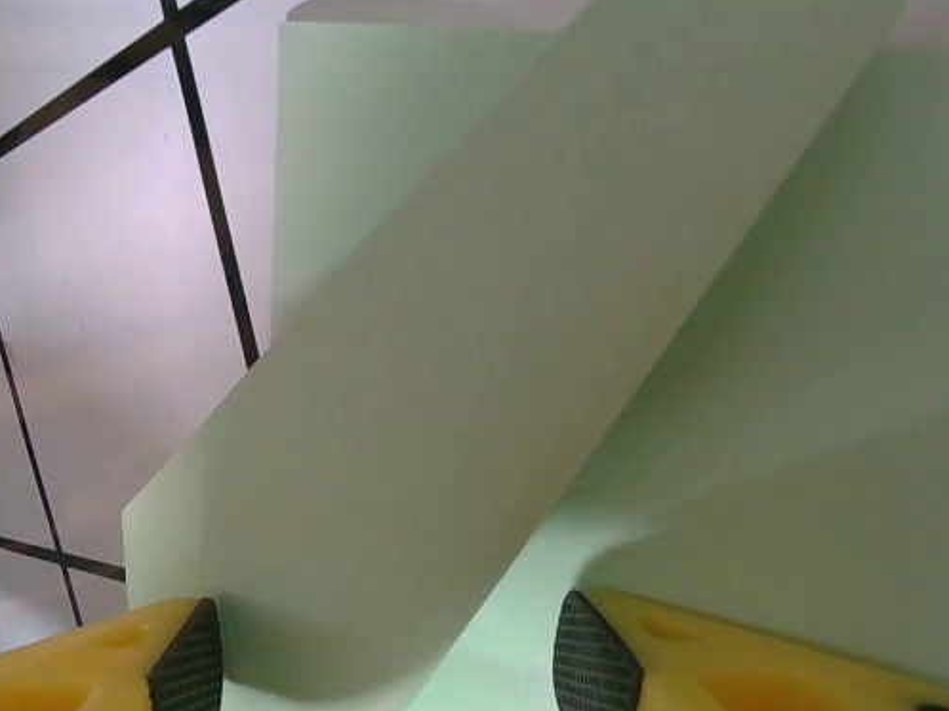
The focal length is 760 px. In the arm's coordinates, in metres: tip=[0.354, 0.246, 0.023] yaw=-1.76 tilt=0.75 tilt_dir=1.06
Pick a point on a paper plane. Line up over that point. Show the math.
Paper plane: pixel (568, 309)
Where the gripper would land: (393, 633)
Gap right in the image ≈ 0.019 m
Gap up in the image ≈ 0.041 m
Image right, in the arm's axes = (cos(yaw), sin(yaw)) = (cos(-1.76), sin(-1.76)) = (-0.188, -0.982)
Image up, in the arm's axes = (-sin(yaw), cos(yaw)) = (0.982, -0.188)
Move = gap right × image right + gap up × image up = 0.019 × (-0.188, -0.982) + 0.041 × (0.982, -0.188) = (0.037, -0.026) m
New position = tip + move = (0.354, 0.246) + (0.037, -0.026) = (0.391, 0.220) m
Length of the move = √(0.037² + (-0.026)²) = 0.045 m
Lined up already (within 0.02 m)? 0.045 ≥ 0.02, so no
